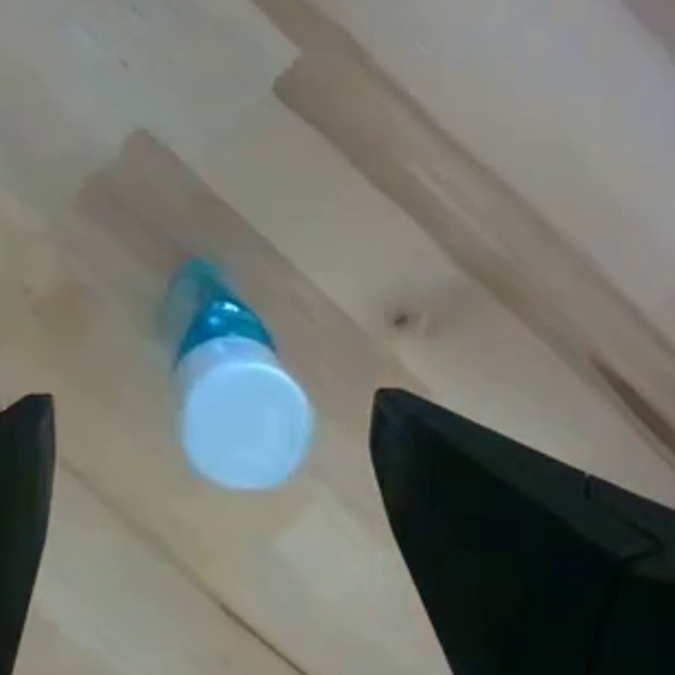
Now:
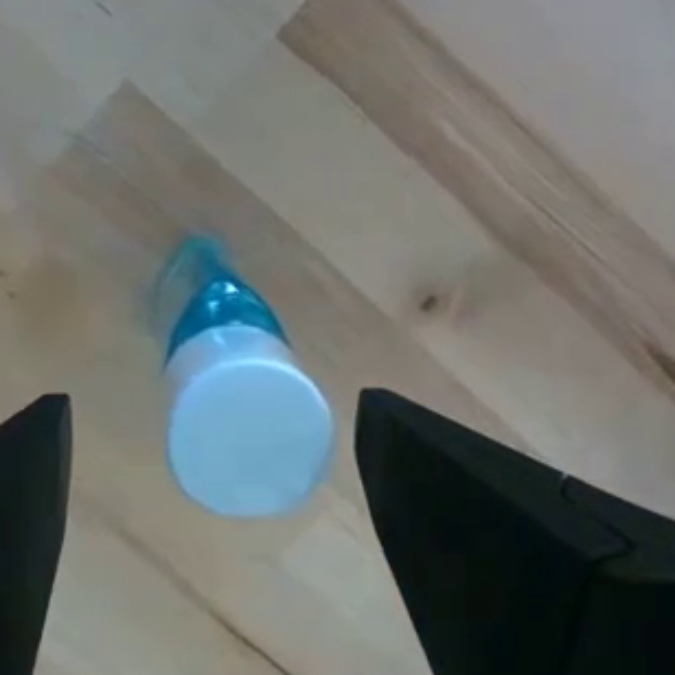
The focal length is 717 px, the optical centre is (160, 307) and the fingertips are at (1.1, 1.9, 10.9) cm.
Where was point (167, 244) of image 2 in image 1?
[172, 267]
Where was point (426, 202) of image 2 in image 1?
[399, 234]
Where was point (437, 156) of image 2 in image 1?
[410, 196]
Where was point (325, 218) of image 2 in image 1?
[311, 246]
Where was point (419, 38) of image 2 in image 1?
[396, 95]
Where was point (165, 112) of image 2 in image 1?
[175, 154]
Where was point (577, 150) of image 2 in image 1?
[533, 192]
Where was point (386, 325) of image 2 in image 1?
[363, 338]
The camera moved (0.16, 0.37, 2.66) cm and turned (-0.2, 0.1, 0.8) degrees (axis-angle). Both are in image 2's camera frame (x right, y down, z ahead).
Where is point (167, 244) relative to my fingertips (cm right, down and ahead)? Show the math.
Same point in image 1: (172, 267)
Lens distortion: small
Corrected for the turn = (172, 267) rotated by (0.2, -0.1, -0.8) degrees = (170, 264)
Disparity in y = 264 - 244 = 20 px
Pixels from centre = 264 - 307 = -43 px
Depth = (focal length × move down - pixels from centre × move ahead) / disparity = (717 × 0.37 - (-43) × 2.66) / 20 = (265.29 - (-114.38)) / 20 = 379.67 / 20 = 19.0 cm
Right of the camera = (x - centre x) × depth / focal length = (167 - 160) × 19.0 / 717 = 0.2 cm
Down from the camera = (y - centre y) × depth / focal length = (244 - 307) × 19.0 / 717 = -1.7 cm
From the fingertips = (right, down, depth) - fingertips = (0.2, -1.7, 19.0) - (1.1, 1.9, 10.9) = (-0.9, -3.6, 8.1) cm
Would closing now pinch that exact spot? no
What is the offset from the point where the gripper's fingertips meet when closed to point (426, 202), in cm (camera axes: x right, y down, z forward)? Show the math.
Same point in image 1: (399, 234)
Lens distortion: small
Corrected for the turn = (399, 234) rotated by (0.2, -0.1, -0.8) degrees = (397, 228)
Disparity in x = 397 - 426 = -29 px
Pixels from centre = 397 - 160 = 237 px
Depth = (focal length × move right - pixels from centre × move ahead) / disparity = (717 × 0.16 - 237 × 2.66) / (-29) = (114.72 - 630.42) / (-29) = -515.7 / (-29) = 17.8 cm
Right of the camera = (x - centre x) × depth / focal length = (426 - 160) × 17.8 / 717 = 6.6 cm
Down from the camera = (y - centre y) × depth / focal length = (202 - 307) × 17.8 / 717 = -2.6 cm
From the fingertips = (right, down, depth) - fingertips = (6.6, -2.6, 17.8) - (1.1, 1.9, 10.9) = (5.5, -4.5, 6.9) cm
Would closing now pinch that exact spot? no
